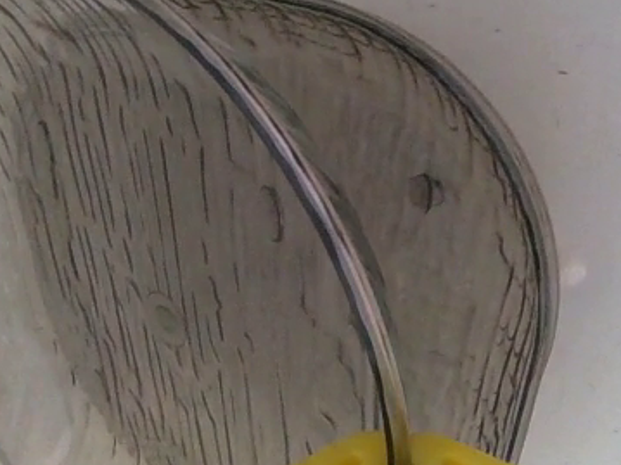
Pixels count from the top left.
<question>What's the range from the camera to point (620,28)?</question>
<answer>12.6 cm</answer>
<question>Between point (12,384) and point (203,196), which is nearer the lens?</question>
<answer>point (203,196)</answer>
<question>does the camera sit more than 6 cm from point (476,215)
Answer yes or no.</question>
<answer>yes</answer>
<question>Is point (149,381) less than 30 cm from the camera? Answer yes or no.</question>
<answer>yes</answer>
